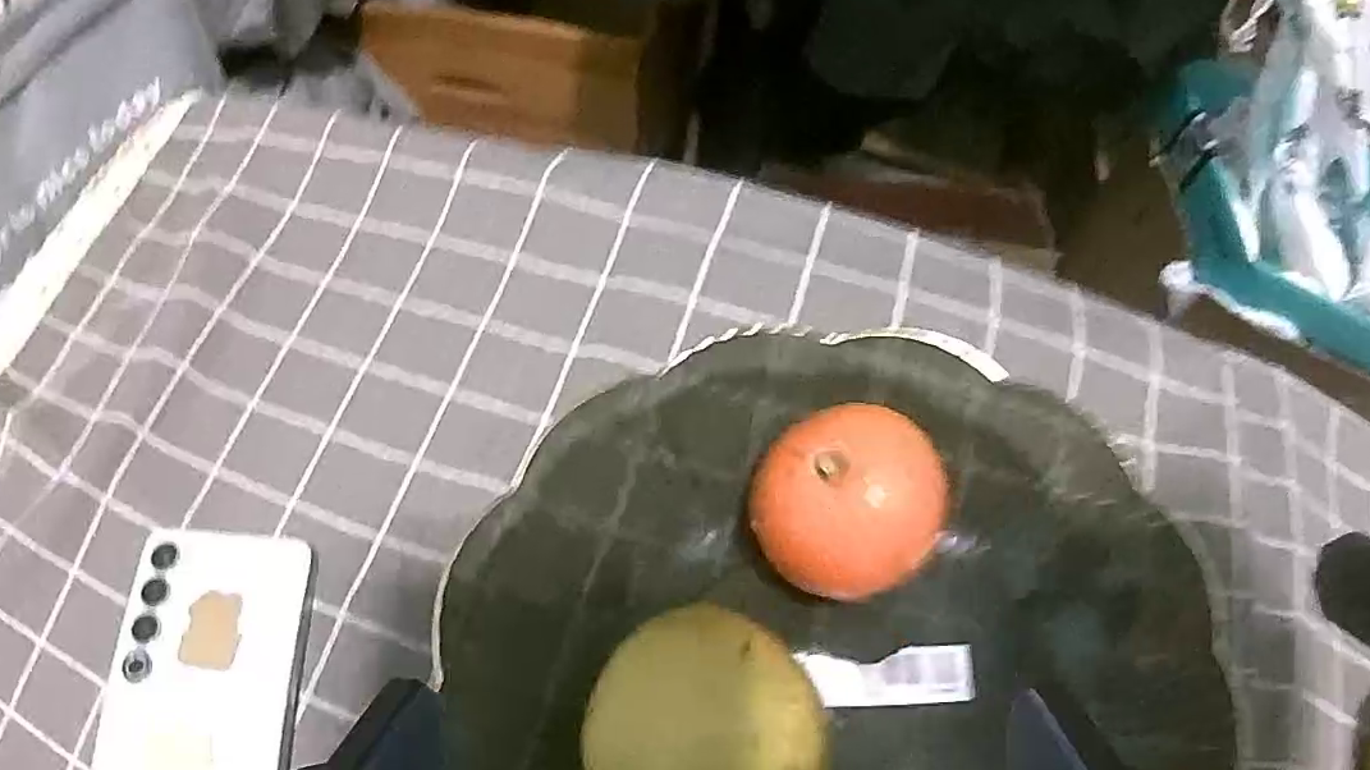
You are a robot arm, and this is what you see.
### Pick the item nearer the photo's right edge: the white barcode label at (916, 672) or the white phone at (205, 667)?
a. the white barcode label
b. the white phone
a. the white barcode label

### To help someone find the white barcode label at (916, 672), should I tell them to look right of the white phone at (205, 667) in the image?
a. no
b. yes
b. yes

